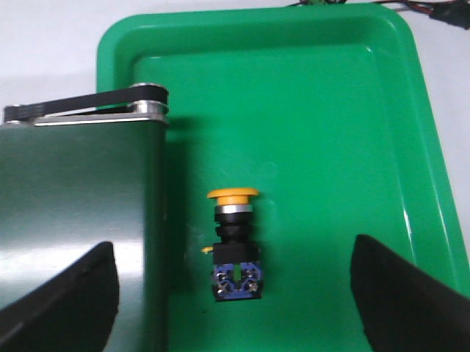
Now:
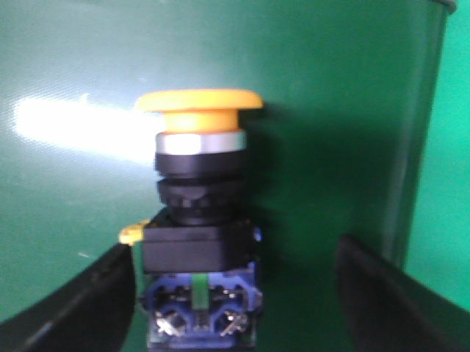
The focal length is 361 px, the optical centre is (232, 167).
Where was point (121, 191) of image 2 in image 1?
out of view
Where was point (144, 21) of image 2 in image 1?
out of view
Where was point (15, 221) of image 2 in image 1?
out of view
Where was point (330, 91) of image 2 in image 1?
[102, 170]
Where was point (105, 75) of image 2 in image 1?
out of view
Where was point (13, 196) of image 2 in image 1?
out of view
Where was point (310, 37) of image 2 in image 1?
[85, 144]
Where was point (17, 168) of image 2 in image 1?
out of view
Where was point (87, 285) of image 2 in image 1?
on the gripper
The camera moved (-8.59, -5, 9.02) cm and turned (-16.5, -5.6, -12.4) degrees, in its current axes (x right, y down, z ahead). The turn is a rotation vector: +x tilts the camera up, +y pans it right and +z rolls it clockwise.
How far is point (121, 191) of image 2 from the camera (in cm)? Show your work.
Same point in image 1: out of view, so can't triangulate
Depth by eye ≈ 13.5 cm
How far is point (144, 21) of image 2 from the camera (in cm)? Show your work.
Same point in image 1: out of view, so can't triangulate
Depth by eye ≈ 13.1 cm
